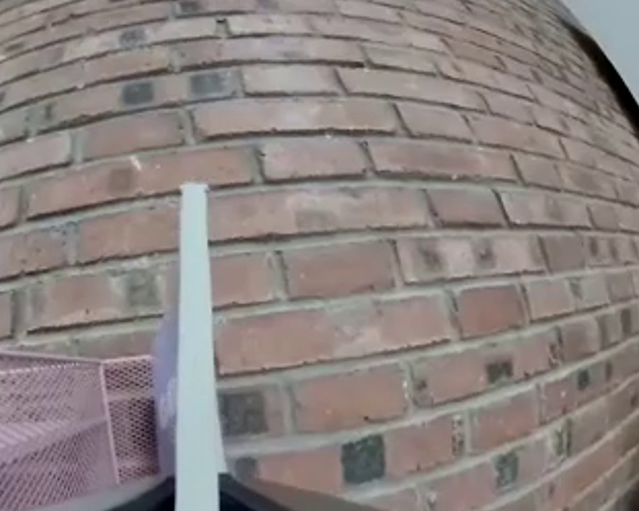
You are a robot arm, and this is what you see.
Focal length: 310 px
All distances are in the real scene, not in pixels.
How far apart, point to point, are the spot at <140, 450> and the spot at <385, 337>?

24.0 centimetres

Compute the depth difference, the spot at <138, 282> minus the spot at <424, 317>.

-8.0 centimetres

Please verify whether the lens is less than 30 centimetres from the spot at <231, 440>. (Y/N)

Y

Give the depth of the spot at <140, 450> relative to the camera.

18.7 centimetres

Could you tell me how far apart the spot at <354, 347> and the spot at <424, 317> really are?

8.3 centimetres

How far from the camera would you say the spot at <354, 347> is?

28.2 centimetres

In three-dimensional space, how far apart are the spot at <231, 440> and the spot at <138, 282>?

16.1 centimetres

